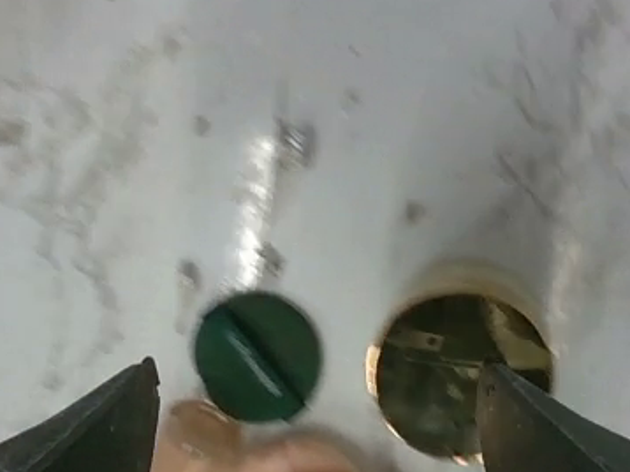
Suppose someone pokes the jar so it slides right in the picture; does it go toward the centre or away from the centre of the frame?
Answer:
away from the centre
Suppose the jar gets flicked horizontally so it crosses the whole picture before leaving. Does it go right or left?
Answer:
left
